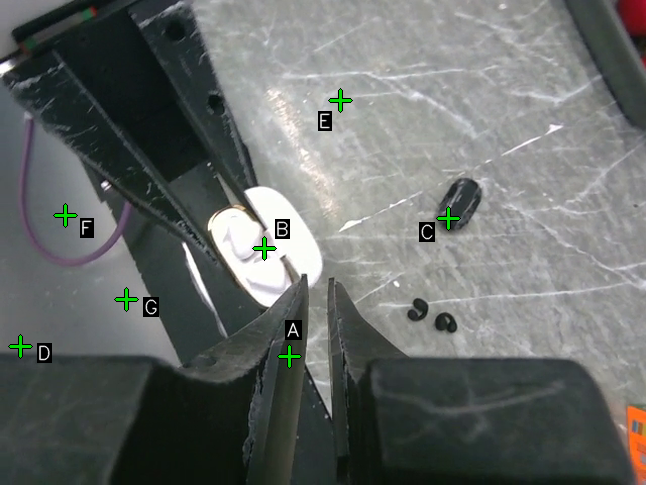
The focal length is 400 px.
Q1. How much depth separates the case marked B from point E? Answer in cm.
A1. 29.8 centimetres

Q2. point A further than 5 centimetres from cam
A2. yes

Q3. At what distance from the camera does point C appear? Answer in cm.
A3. 46.0 centimetres

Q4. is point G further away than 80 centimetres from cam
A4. no

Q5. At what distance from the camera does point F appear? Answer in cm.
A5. 42.2 centimetres

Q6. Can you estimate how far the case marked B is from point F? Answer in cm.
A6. 35.1 centimetres

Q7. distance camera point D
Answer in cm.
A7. 40.3 centimetres

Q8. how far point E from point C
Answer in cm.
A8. 19.2 centimetres

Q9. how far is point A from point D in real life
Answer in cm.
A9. 43.8 centimetres

